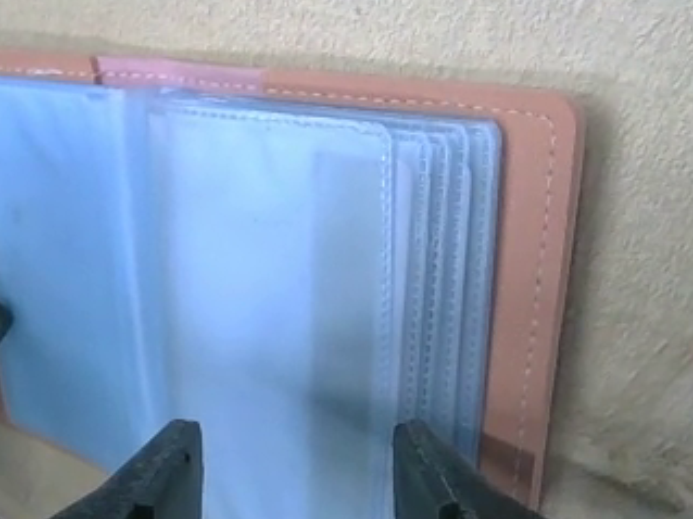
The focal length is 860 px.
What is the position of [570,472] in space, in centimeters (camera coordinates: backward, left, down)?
(-15.2, -4.0, 3.8)

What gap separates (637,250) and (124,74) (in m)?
0.106

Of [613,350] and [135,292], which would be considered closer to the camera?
[613,350]

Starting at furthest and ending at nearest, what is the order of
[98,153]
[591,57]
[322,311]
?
[98,153] > [322,311] > [591,57]

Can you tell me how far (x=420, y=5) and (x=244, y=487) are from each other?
0.102 meters

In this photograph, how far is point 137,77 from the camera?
0.176 meters

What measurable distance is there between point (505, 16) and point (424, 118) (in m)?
0.019

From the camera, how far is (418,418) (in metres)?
0.152

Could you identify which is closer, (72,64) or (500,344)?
(500,344)

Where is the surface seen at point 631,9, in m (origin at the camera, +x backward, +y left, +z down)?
(-0.129, -0.041, -0.036)

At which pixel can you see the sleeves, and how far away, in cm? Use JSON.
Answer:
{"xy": [268, 294], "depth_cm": 16.1}

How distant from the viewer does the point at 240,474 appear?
179 mm

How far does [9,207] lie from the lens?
0.198m

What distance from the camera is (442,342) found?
0.147m

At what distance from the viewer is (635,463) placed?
145mm

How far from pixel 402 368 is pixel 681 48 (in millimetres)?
66

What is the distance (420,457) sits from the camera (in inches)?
4.76

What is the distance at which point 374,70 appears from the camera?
15.2 centimetres
